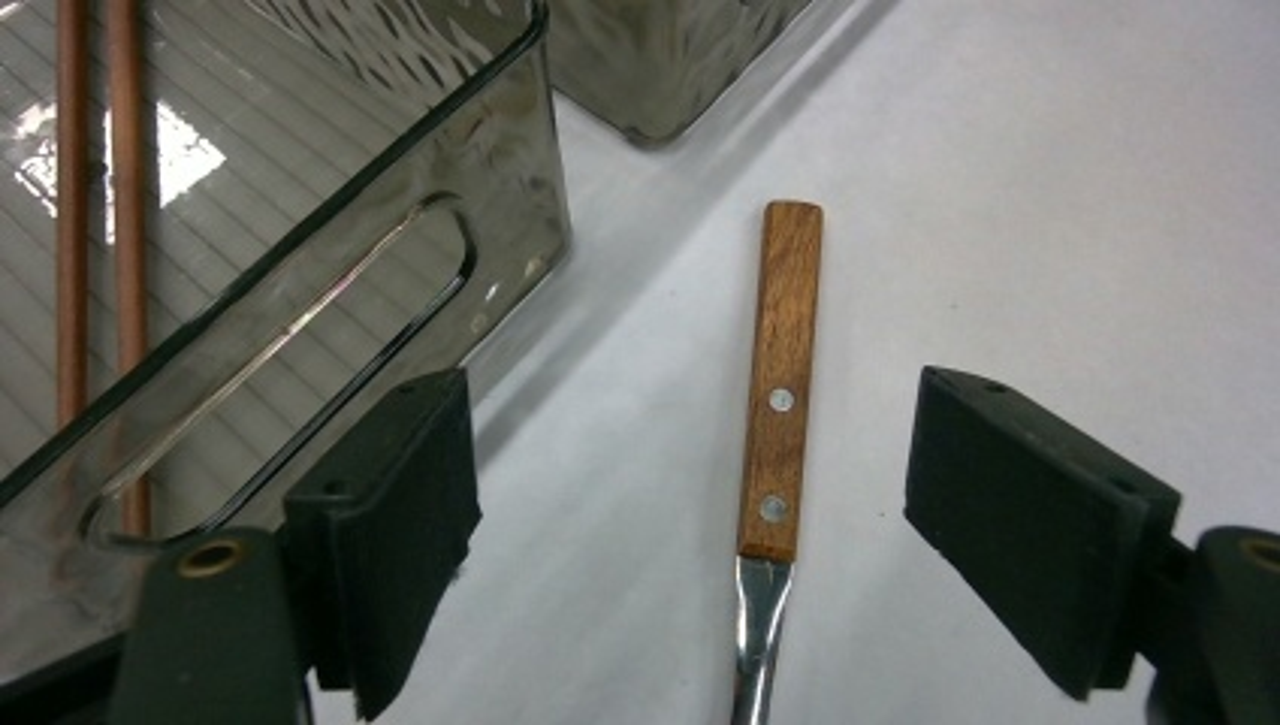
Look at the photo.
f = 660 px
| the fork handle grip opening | 0.5 inches |
